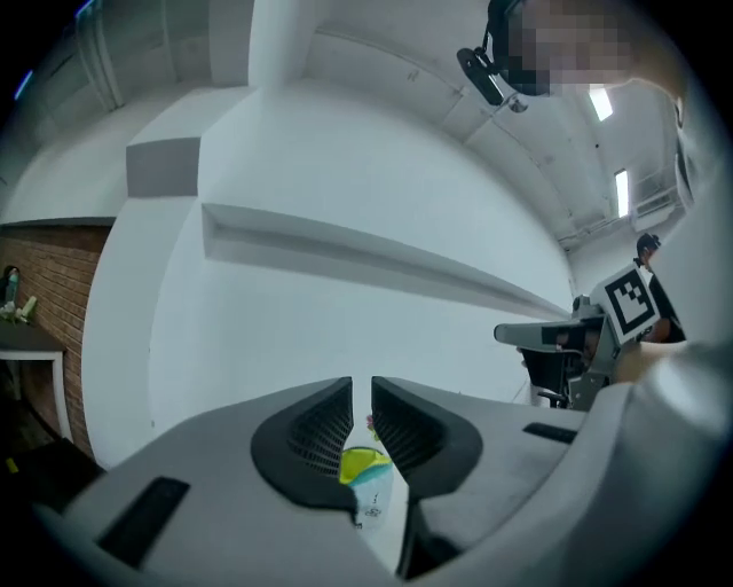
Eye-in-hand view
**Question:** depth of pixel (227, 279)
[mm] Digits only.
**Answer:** 555

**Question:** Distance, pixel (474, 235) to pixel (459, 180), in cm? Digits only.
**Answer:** 51.1

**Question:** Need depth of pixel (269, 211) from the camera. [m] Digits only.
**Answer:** 0.517

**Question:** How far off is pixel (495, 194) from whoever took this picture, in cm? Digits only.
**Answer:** 130.0

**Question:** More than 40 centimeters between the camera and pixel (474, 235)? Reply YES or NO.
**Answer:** YES

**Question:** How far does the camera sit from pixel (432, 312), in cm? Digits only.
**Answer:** 85.9

